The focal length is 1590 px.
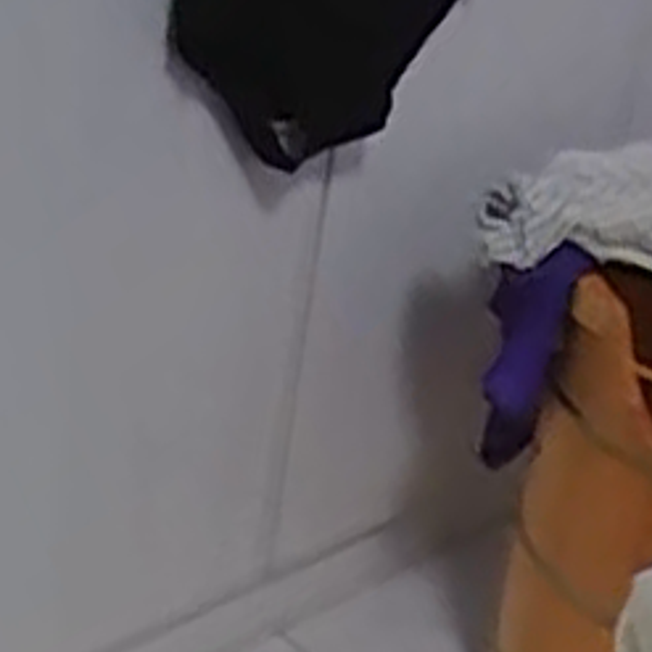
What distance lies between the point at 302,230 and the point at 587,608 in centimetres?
43.7

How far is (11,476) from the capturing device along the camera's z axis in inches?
47.99

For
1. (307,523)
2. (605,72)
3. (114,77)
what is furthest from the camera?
(307,523)

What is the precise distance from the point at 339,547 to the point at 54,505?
388mm

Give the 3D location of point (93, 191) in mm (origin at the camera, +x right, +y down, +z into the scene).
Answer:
(-168, -97, 1150)

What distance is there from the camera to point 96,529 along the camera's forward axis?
4.383ft

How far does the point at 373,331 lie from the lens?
1369mm

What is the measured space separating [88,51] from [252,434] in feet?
1.31

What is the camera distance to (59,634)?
1391 millimetres

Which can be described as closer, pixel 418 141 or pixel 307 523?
pixel 418 141

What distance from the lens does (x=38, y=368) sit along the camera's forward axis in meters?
1.16

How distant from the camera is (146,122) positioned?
1211 millimetres

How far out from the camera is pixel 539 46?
126.4cm

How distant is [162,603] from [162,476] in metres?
0.17

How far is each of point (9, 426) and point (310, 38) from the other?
0.36 metres

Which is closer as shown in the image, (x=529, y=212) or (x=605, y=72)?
(x=529, y=212)

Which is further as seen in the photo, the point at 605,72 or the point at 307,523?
the point at 307,523

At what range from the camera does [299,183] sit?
115.8 cm

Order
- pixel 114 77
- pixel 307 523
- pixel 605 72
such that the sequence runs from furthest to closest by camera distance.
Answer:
pixel 307 523
pixel 605 72
pixel 114 77

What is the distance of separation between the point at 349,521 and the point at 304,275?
0.39 metres

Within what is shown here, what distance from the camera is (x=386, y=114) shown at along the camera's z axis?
1179 millimetres

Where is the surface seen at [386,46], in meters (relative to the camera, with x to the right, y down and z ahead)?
(0.042, -0.195, 1.137)

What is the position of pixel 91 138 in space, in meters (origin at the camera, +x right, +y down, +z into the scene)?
(-0.167, -0.132, 1.133)
